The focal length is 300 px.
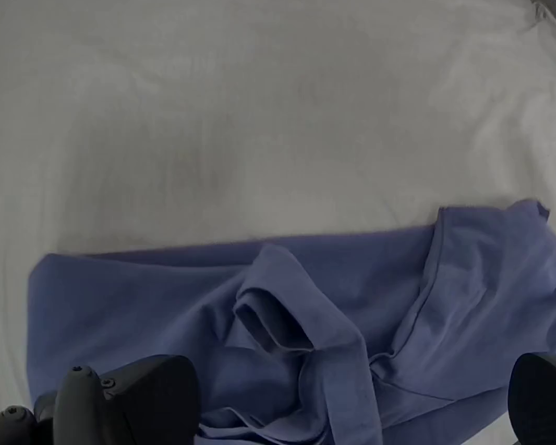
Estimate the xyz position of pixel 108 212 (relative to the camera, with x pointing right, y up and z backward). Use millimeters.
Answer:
(-111, 6, -176)

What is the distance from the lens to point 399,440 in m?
0.147

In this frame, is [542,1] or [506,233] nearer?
[506,233]

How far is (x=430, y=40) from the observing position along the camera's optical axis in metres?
0.301

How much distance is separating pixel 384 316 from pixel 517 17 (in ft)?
2.734

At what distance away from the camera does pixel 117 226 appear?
174 mm

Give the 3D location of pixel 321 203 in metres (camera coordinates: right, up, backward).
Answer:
(0.030, 0.013, -0.203)

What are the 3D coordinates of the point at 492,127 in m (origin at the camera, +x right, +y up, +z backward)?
(0.253, 0.118, -0.278)

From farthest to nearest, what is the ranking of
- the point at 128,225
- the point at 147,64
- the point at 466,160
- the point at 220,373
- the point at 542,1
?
the point at 542,1, the point at 466,160, the point at 147,64, the point at 128,225, the point at 220,373

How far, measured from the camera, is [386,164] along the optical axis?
225 mm

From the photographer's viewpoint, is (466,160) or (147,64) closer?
(147,64)

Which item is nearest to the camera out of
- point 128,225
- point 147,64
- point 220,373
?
point 220,373

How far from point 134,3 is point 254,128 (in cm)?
20.4

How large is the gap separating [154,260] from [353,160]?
15.8 centimetres

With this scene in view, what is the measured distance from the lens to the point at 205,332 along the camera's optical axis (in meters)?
0.156

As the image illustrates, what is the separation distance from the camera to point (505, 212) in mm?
205

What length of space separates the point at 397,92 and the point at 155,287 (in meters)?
0.263

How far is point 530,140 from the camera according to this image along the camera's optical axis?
295 mm

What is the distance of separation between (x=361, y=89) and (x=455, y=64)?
0.177m

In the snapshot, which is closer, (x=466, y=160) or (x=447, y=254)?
(x=447, y=254)

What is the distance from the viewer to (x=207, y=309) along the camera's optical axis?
0.159 metres

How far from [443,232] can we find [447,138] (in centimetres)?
11.6

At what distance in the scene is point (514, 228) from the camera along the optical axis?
0.631ft
